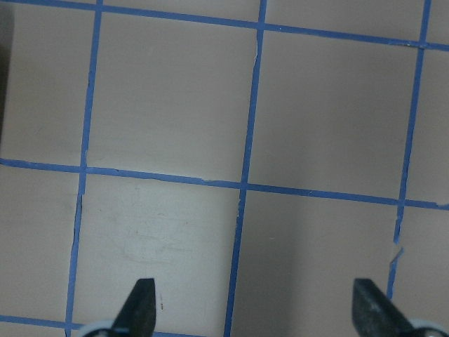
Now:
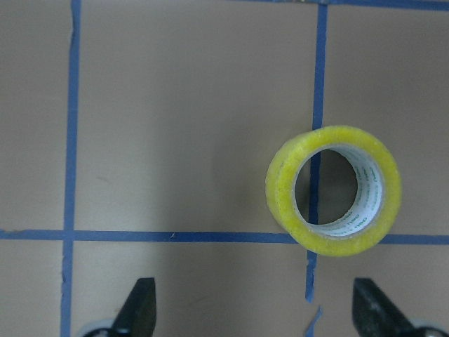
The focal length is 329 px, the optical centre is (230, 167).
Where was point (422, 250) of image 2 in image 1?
out of view
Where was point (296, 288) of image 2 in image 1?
[388, 233]
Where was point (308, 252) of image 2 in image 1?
[398, 210]
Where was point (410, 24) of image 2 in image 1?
out of view
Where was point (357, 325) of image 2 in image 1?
on the gripper
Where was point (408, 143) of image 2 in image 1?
out of view
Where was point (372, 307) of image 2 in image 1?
on the gripper
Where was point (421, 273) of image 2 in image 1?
out of view
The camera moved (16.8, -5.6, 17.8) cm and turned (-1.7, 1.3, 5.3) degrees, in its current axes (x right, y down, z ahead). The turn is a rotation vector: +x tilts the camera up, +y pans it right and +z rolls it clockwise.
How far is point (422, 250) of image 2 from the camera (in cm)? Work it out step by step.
Same point in image 1: out of view, so can't triangulate
Depth ≈ 32.1 cm
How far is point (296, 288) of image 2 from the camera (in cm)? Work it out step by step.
Same point in image 1: (388, 233)
Lens distortion: small
Corrected for the turn = (388, 233) rotated by (1.7, -1.3, -5.3) degrees = (383, 208)
Disparity in x = 383 − 296 = 87 px
Pixels from centre = 383 − 230 = 153 px
Depth = (focal length × move right − pixels from centre × move ahead) ÷ disparity = (329 × 16.8 − 153 × 17.8) ÷ 87 = (5527.2 − 2723.4) ÷ 87 = 2803.8 ÷ 87 = 32.2 cm
